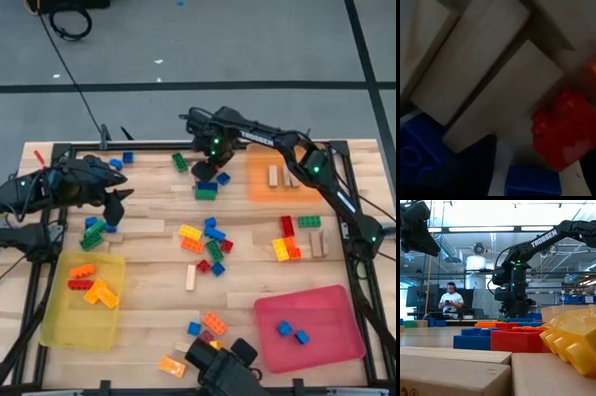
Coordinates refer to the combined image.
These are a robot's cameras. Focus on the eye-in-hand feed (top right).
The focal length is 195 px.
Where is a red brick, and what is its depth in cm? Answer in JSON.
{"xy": [569, 131], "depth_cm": 8.7}
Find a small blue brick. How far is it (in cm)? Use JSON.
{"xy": [533, 191], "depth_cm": 10.7}
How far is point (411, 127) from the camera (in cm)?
9.6
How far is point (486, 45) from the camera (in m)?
0.09
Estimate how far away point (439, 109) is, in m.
0.11
